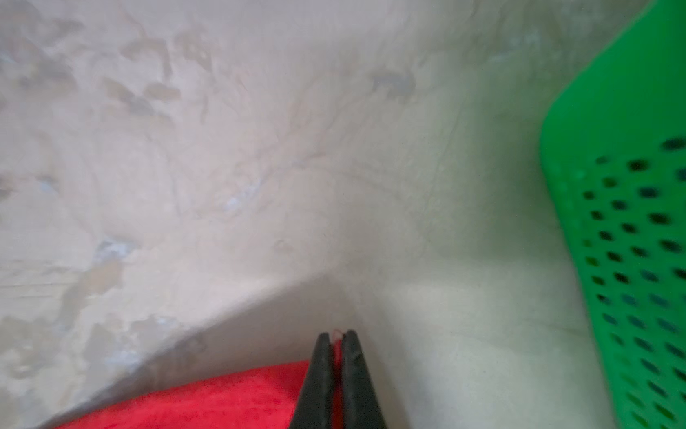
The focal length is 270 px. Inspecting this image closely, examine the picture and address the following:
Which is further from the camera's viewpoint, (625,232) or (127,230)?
(127,230)

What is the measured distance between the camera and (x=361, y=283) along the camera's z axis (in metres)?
0.137

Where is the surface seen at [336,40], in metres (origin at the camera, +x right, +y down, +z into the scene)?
(-0.004, -0.085, 0.140)

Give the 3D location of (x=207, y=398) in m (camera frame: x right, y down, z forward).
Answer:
(-0.064, 0.081, 0.131)

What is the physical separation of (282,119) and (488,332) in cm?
14.1

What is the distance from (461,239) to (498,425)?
0.083m

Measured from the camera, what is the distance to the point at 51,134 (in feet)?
0.451

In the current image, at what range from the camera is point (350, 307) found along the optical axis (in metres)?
0.137

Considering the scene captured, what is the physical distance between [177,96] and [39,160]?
0.258ft

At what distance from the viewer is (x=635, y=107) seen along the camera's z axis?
81mm

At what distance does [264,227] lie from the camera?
0.451 ft

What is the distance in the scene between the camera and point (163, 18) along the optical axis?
13.9 cm

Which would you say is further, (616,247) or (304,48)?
(304,48)

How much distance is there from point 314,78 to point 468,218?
0.334ft

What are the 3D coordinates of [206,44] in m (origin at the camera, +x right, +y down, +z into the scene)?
(-0.072, -0.084, 0.139)

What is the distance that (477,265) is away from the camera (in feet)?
0.450

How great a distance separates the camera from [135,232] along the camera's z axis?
5.39 inches

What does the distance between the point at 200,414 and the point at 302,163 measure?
12.3 cm

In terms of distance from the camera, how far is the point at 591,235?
4.39 inches

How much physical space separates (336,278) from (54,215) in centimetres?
14.8

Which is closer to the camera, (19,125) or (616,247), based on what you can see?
(616,247)
